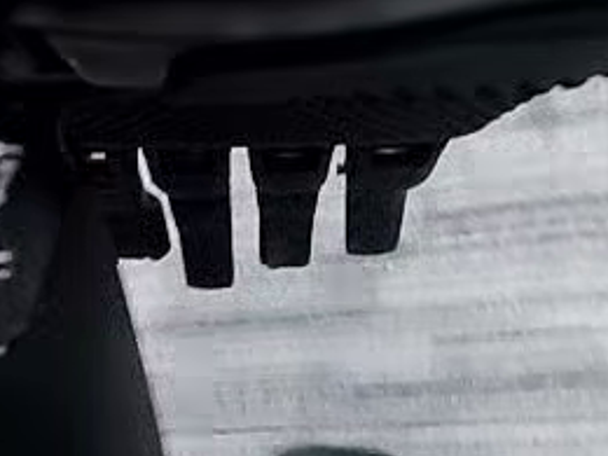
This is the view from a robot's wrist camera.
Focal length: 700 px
[request] what is distance of the spot at (143, 90) to the camera
Give it in centimeters.
[reply] 6.0
[request] So how far is the spot at (134, 372) from the spot at (585, 178)? Give it in centimeters.
[reply] 55.4
[request] Check whether the distance from the camera to the spot at (134, 372) exceeds 16 centimetres. True or false?
[reply] false
[request] Not the pixel distance, the real one: how far is the spot at (541, 277) from the spot at (256, 445)? Give it in centimeters.
[reply] 25.1
[request] Guess how far the spot at (585, 178) is from the lens. Give it in centimeters.
[reply] 57.4
[request] depth from camera for the spot at (492, 365)
Give it in centimeters.
[reply] 54.4
[request] Tell me the distance from the viewpoint to the spot at (541, 277). Give it in centimeters.
[reply] 55.8
